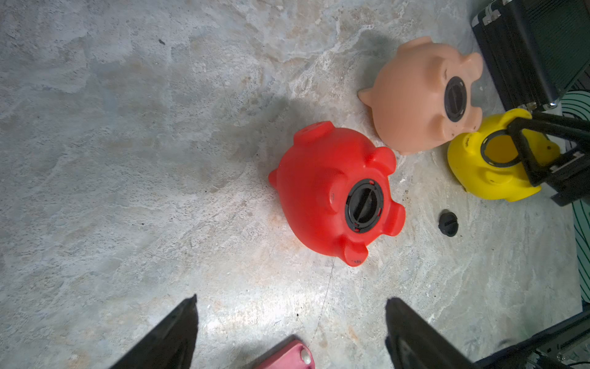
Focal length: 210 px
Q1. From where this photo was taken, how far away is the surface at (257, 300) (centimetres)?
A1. The camera is 22.8 centimetres from the surface at (257, 300).

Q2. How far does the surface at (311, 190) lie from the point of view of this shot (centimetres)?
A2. The depth is 15.7 centimetres.

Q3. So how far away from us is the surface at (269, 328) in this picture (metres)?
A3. Depth: 0.230 metres.

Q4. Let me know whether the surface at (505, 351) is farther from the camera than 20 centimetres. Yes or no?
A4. Yes

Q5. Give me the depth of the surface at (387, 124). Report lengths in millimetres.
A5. Depth: 248 millimetres.

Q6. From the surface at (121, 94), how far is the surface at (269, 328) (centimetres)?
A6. Roughly 27.1 centimetres in a straight line.

